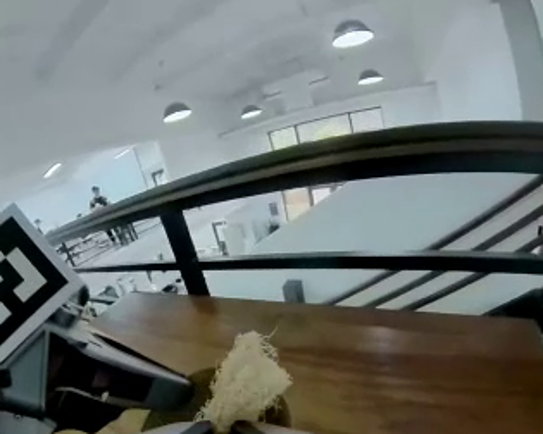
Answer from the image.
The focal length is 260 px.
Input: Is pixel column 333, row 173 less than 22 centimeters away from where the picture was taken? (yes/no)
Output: No.
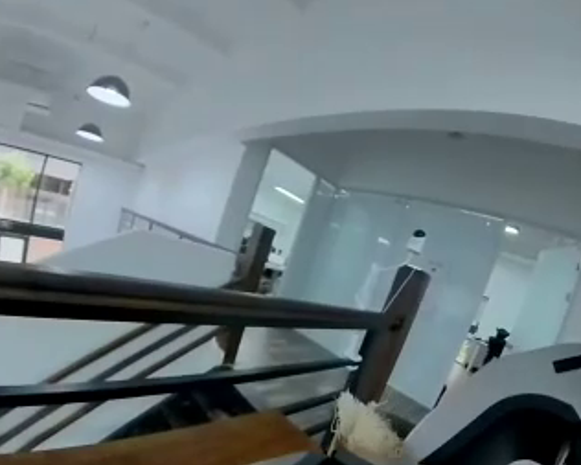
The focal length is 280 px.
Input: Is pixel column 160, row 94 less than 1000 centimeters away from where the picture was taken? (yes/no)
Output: Yes.
